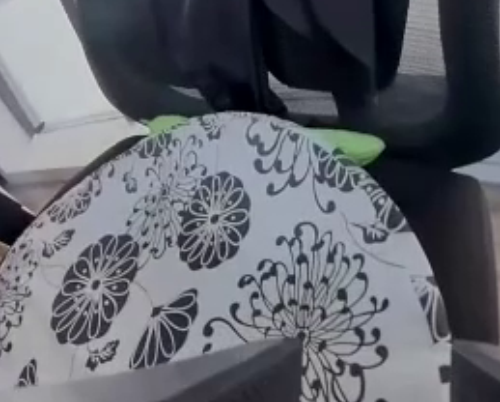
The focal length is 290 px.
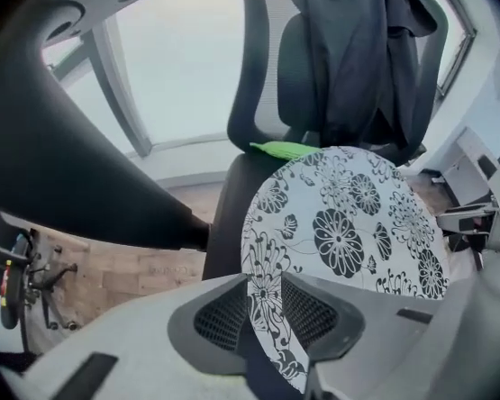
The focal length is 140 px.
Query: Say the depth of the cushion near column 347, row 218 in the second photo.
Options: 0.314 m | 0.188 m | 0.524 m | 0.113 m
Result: 0.188 m
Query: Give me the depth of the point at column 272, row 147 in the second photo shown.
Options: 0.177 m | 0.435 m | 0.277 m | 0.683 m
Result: 0.277 m
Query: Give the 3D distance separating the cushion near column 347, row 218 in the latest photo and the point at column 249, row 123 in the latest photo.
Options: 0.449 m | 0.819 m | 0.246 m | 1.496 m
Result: 0.246 m
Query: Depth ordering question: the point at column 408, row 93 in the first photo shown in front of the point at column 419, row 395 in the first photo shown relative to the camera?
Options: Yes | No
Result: No
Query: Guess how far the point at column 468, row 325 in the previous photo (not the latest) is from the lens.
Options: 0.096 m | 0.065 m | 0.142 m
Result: 0.142 m
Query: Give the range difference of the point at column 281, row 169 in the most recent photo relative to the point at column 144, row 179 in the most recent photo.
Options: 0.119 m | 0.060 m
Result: 0.119 m
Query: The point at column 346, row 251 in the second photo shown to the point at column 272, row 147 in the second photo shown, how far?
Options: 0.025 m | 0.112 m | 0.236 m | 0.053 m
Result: 0.236 m
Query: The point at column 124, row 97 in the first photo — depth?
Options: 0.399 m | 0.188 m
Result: 0.399 m
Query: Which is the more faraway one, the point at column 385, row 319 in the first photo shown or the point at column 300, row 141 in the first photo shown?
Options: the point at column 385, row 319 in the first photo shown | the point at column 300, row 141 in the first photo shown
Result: the point at column 300, row 141 in the first photo shown
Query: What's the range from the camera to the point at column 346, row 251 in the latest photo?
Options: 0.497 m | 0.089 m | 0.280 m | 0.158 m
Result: 0.158 m
